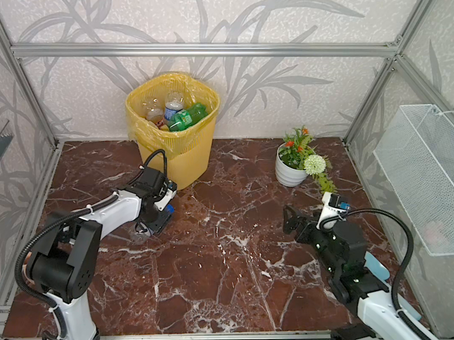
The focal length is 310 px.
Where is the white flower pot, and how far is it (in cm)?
(290, 176), 102.9 cm
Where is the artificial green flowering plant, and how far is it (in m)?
(298, 152), 0.991 m
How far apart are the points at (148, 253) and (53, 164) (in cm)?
54.4
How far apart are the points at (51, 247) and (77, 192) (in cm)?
60.0
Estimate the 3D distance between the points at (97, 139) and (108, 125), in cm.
8.2
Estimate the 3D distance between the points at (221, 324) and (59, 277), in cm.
49.0
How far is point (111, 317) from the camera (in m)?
0.820
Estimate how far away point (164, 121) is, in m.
1.014
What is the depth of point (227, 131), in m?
1.246
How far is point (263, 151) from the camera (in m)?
1.204
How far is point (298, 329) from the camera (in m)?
0.801
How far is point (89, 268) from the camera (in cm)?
51.4
